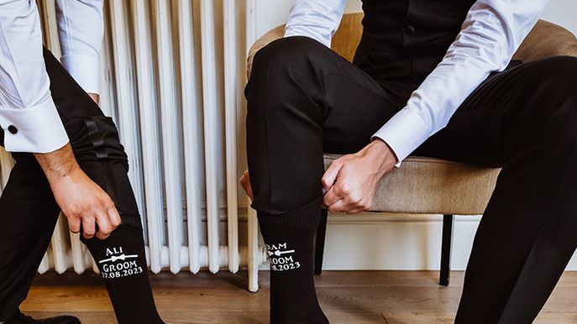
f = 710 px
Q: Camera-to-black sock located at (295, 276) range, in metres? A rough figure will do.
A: Roughly 1.07 meters
